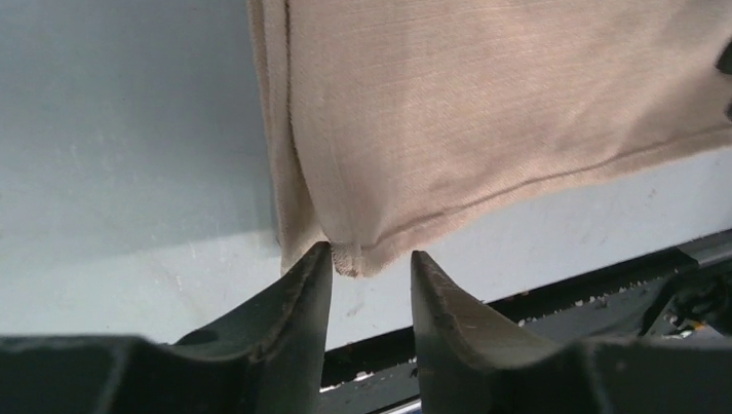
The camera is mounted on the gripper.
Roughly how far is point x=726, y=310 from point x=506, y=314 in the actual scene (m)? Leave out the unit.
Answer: 0.263
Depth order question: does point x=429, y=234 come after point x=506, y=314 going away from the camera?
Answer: No.
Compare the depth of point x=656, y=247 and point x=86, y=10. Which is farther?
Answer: point x=656, y=247
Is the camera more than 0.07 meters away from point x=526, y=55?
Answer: Yes.
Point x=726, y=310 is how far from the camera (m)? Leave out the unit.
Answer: 0.384
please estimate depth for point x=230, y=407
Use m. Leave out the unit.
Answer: 0.053
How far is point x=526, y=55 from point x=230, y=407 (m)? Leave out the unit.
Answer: 0.147
